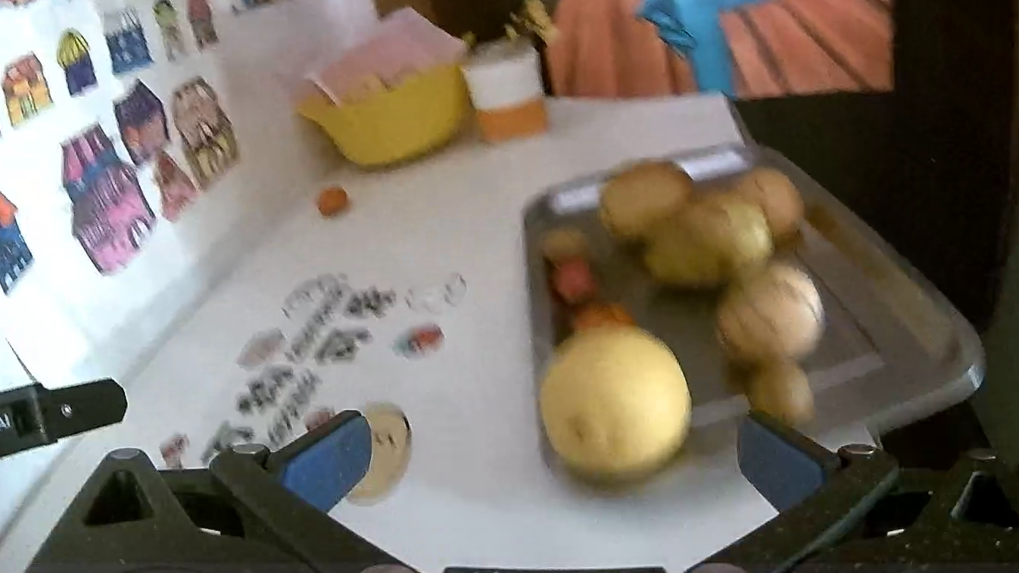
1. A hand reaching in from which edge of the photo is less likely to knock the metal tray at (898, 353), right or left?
Left.
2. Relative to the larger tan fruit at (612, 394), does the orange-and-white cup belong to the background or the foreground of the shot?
The background.
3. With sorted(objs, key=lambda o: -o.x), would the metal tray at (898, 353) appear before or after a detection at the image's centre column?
Before.
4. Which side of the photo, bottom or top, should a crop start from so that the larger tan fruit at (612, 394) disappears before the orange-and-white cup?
Bottom.
